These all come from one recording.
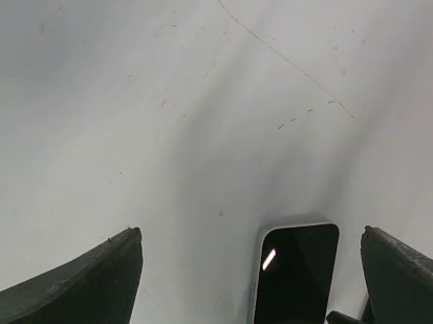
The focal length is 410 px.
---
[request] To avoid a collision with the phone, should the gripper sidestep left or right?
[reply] Left.
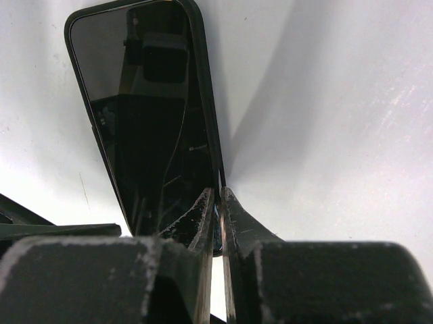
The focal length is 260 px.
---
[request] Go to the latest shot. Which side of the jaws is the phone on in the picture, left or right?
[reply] Left.
